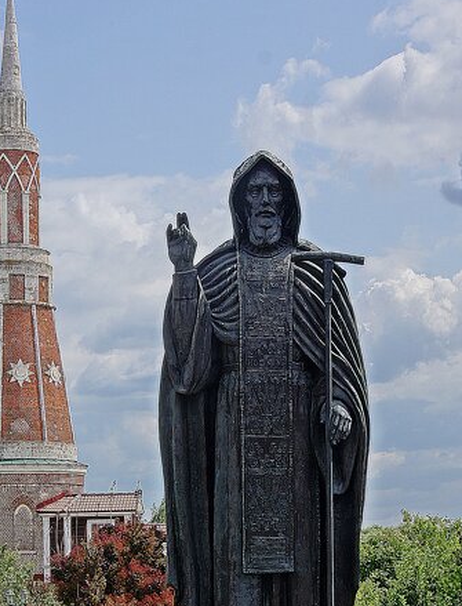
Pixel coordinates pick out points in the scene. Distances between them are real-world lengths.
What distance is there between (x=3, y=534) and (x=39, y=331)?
26.9ft

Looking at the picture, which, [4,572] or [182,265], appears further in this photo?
[4,572]

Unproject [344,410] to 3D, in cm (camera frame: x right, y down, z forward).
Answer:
(75, 71, 899)

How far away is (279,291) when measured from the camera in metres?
9.11

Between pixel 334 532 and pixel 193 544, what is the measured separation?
956 mm

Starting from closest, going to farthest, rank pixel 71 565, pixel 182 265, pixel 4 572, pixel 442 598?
pixel 182 265 → pixel 71 565 → pixel 442 598 → pixel 4 572

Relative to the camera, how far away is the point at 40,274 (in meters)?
55.2

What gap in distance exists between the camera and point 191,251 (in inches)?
346

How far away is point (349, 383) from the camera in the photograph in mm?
9138

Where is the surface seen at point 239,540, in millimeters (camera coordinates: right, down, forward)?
(56, 1568, 8960)

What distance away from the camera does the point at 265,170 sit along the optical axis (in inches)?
365

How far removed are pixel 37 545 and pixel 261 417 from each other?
4465 cm

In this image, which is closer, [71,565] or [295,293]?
[295,293]

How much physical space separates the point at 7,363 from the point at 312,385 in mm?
45792

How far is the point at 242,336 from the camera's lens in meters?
9.05

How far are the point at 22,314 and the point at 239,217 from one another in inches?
1803

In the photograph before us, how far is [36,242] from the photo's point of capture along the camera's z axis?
55607 mm

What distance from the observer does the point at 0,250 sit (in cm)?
5480

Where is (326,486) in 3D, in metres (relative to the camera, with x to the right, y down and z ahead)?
(0.63, 1.21, 8.97)

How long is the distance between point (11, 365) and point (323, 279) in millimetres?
45864

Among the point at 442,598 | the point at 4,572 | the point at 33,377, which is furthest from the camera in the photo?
the point at 33,377

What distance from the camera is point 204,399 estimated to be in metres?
9.23

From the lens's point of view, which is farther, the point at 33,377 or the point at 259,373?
the point at 33,377
